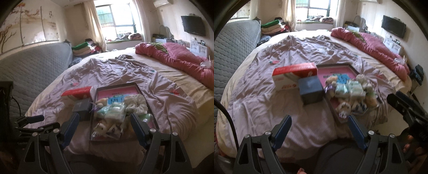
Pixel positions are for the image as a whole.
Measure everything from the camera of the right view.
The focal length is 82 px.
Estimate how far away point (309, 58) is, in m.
0.499
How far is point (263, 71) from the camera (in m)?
0.389
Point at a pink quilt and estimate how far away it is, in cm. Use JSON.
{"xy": [374, 48], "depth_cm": 66.0}
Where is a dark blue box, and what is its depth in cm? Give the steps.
Location: (311, 89)
Edge pixels: (308, 76), (314, 103)
Size in the image = sqrt((314 - 308)**2 + (103 - 76)**2) = 28 px
Physical size ~ 9.6 cm
Distance = focal length * physical size / size in the image = 82 * 9.6 / 28 = 28.1 cm
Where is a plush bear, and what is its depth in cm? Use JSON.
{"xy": [330, 81], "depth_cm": 29.4}
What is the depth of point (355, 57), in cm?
57.6
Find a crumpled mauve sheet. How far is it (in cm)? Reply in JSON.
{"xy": [300, 53], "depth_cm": 53.4}
